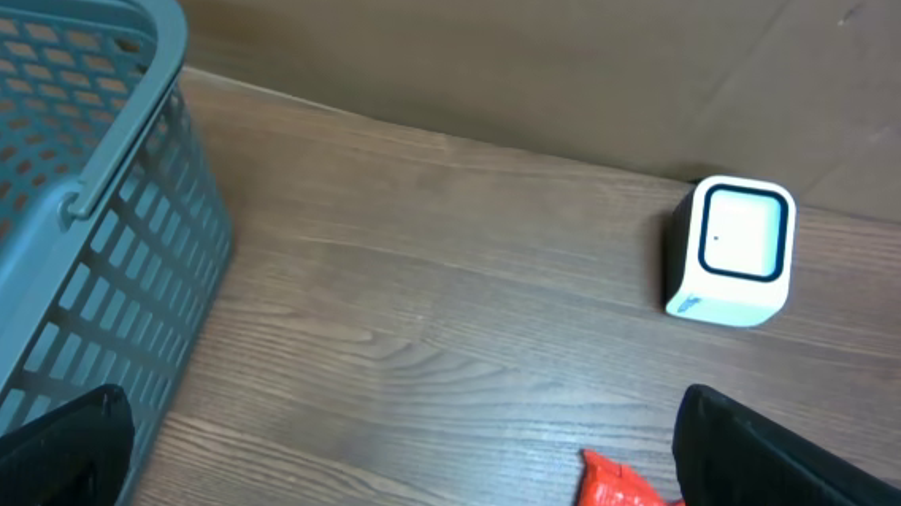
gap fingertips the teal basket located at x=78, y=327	29 centimetres
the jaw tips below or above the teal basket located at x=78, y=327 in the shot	below
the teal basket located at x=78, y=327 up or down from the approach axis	down
